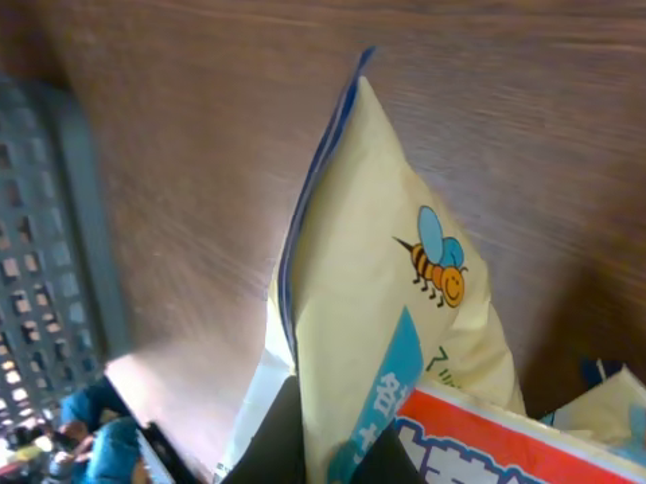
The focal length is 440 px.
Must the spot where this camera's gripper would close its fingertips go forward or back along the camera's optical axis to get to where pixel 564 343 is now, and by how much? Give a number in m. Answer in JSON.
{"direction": "forward", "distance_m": 0.043}

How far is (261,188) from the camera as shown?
23.8cm

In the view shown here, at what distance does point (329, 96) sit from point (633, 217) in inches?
4.65

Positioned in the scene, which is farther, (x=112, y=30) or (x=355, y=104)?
(x=112, y=30)

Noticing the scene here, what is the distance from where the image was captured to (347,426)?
0.07 m

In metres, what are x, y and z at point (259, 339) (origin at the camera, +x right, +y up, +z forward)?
(-0.042, -0.065, 0.290)

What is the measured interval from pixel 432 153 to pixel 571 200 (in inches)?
1.89

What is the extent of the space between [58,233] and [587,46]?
1.533ft

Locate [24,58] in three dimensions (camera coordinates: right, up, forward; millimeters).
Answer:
(-370, 229, 540)

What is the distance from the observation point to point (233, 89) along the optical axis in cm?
23.2

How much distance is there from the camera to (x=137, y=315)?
484mm

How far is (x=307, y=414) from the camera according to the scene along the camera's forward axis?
0.07 meters

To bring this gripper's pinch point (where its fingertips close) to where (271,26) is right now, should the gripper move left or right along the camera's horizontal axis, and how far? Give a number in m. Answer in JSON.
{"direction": "left", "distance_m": 0.024}

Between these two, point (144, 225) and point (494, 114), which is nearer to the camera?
point (494, 114)

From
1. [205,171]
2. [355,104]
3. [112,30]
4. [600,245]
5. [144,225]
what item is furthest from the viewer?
[144,225]

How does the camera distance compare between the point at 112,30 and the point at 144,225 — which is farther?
the point at 144,225

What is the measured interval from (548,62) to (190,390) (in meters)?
0.41

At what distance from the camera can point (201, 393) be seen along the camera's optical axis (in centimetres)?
40.7

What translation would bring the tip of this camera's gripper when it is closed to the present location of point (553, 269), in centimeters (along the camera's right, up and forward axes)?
(7.1, 2.6, 3.8)

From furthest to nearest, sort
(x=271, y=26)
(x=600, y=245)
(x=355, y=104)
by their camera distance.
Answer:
(x=271, y=26) → (x=600, y=245) → (x=355, y=104)

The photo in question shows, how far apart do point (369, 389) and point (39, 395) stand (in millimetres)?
518

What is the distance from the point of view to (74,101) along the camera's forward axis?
43.0cm

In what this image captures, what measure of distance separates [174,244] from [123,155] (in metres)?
0.10

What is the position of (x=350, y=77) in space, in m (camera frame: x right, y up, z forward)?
(0.011, 0.065, 0.171)

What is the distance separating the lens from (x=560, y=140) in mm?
122

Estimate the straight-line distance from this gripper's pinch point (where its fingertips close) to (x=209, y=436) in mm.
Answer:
380

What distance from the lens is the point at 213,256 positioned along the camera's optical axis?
304mm
